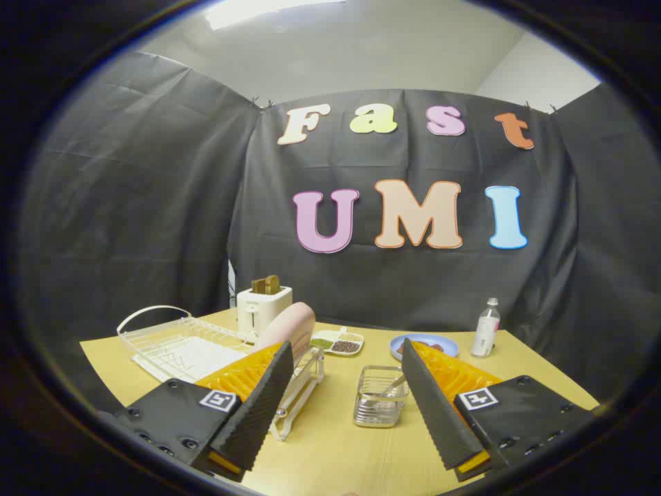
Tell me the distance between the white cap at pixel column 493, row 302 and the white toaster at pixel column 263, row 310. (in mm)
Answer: Roughly 612mm.
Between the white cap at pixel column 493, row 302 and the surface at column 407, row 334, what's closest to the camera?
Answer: The white cap at pixel column 493, row 302.
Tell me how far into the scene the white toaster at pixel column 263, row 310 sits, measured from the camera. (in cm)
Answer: 56.1cm or so.
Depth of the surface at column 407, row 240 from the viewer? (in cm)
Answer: It's about 86.0cm away.
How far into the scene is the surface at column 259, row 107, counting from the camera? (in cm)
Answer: 113.6cm.
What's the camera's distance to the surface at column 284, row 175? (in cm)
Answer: About 107.2cm from the camera.
